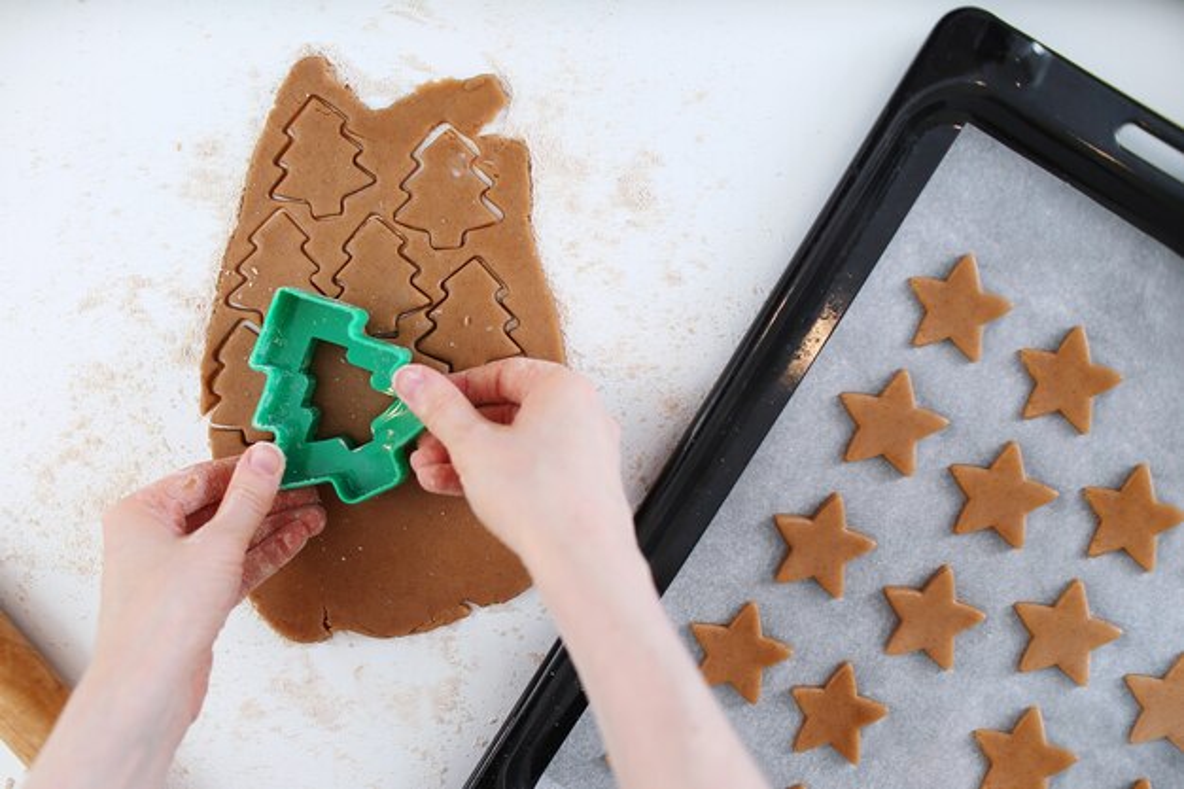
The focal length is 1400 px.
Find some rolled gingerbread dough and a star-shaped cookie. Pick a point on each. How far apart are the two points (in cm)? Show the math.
Rolled gingerbread dough: pixel (417, 290), depth: about 79.3 cm
Star-shaped cookie: pixel (1063, 634), depth: about 79.1 cm
Gap in the image plane: about 41.4 cm
Depth gap = 79.3 - 79.1 = 0.2 cm
Straight-line distance = sqrt(gap in the image plane^2 + depth gap^2) = sqrt(41.4^2 + 0.2^2) = 41.4 cm
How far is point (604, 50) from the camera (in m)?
0.795
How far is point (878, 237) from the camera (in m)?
0.777
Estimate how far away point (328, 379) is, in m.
0.784
